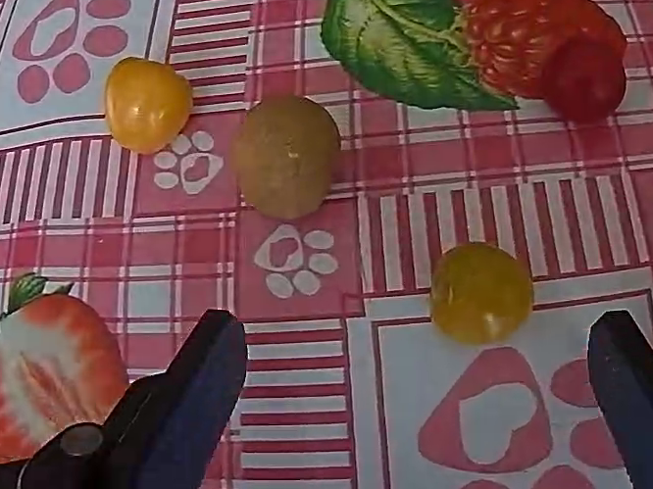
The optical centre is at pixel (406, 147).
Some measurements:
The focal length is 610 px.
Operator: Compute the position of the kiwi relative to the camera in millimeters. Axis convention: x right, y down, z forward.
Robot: (-28, -1, 127)
